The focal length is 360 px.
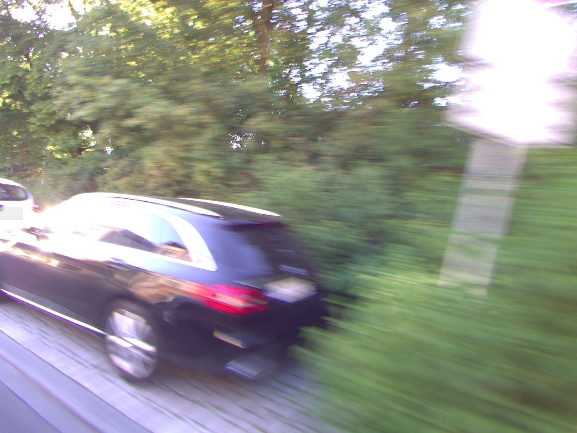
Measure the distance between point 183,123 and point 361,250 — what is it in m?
3.57

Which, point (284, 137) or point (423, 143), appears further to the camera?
point (284, 137)

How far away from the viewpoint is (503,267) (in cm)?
192

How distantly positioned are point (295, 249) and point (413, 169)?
5.77 ft

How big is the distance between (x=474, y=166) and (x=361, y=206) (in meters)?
1.36

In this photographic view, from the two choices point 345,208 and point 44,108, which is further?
point 44,108

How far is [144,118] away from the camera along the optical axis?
519 centimetres

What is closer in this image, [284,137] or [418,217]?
[418,217]

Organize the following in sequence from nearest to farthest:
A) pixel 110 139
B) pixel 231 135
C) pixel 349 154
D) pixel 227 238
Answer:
pixel 227 238, pixel 349 154, pixel 110 139, pixel 231 135

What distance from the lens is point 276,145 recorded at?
20.6 ft

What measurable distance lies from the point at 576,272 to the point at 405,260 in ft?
5.02

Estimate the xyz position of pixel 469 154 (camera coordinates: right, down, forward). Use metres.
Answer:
(2.30, -0.75, 4.50)

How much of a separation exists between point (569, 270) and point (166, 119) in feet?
17.4

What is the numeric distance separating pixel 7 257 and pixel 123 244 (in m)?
2.08

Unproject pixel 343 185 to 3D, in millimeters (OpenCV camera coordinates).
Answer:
(807, -439, 5253)

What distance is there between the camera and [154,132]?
566 cm

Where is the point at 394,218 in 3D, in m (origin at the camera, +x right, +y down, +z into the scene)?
(1.24, 0.02, 4.15)

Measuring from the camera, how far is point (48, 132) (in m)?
10.9

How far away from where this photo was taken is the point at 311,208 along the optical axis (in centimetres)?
445

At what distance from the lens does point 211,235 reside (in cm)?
276

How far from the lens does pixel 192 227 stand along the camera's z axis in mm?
2890

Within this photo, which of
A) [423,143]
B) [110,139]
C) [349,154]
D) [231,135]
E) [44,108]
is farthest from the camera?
[44,108]

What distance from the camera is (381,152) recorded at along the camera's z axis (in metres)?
4.96
